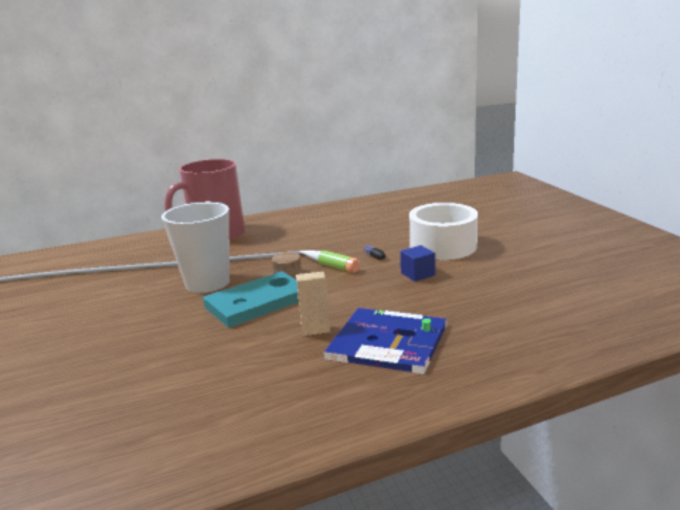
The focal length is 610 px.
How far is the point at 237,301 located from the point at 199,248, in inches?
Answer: 3 inches
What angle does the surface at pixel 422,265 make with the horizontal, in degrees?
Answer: 89 deg
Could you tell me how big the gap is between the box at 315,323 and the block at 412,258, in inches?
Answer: 5 inches
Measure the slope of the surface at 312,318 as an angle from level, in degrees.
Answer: 90 deg
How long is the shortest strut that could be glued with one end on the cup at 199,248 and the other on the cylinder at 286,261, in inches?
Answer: 2 inches
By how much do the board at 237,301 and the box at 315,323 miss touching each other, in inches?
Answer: 2 inches
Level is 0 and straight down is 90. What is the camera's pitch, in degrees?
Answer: 23 deg
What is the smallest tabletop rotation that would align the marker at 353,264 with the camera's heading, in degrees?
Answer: 48 deg
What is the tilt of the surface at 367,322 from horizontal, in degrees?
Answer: 0 deg
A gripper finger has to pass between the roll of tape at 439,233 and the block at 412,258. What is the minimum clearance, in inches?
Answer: 1 inch
